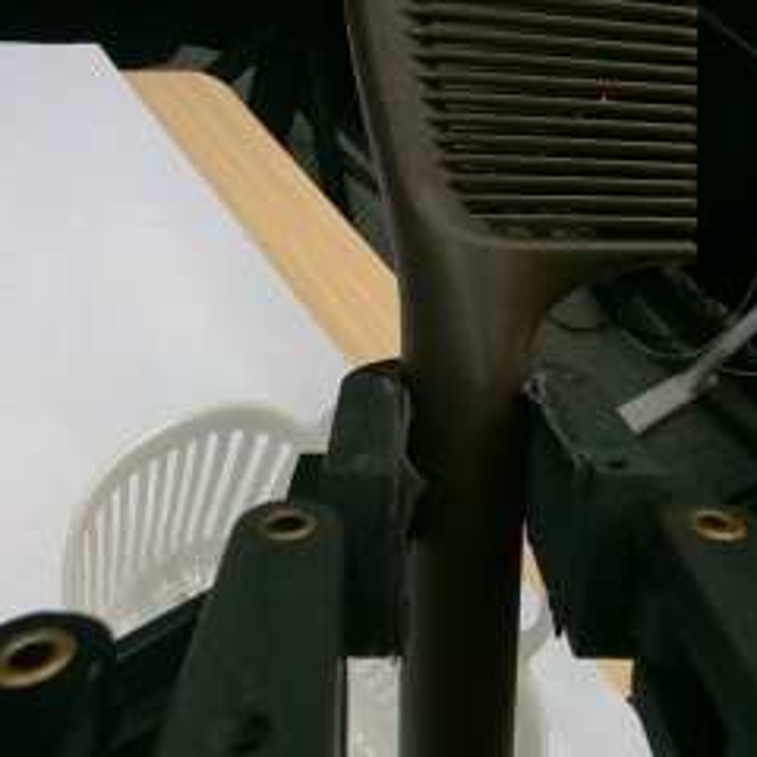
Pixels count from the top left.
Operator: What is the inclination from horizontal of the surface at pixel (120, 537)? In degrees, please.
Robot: 84°
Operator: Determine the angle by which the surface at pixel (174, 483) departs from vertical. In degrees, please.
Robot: 6°
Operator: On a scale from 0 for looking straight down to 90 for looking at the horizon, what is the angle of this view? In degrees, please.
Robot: 45°
